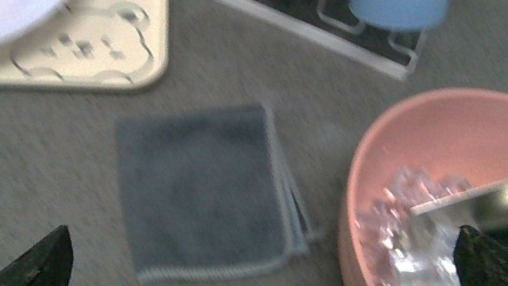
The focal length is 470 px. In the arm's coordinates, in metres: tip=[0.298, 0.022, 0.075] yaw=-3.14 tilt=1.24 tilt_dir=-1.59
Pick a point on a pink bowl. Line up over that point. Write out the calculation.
Pink bowl: at (482, 135)
Spot straight below the gripper: below the image
Offset right in the image ≈ 0.179 m
Offset up in the image ≈ 0.155 m
Image right, in the arm's axes = (cos(yaw), sin(yaw)) = (cos(-3.14), sin(-3.14)) = (-1.000, -0.002)
Image up, in the arm's axes = (-sin(yaw), cos(yaw)) = (0.002, -1.000)
Move = offset right × image right + offset up × image up = 0.179 × (-1.000, -0.002) + 0.155 × (0.002, -1.000) = (-0.179, -0.155) m
New position = tip + move = (0.298, 0.022) + (-0.179, -0.155) = (0.119, -0.133) m
Length of the move = √((-0.179)² + (-0.155)²) = 0.237 m
Lined up already (within 0.02 m)? 0.237 ≥ 0.02, so no
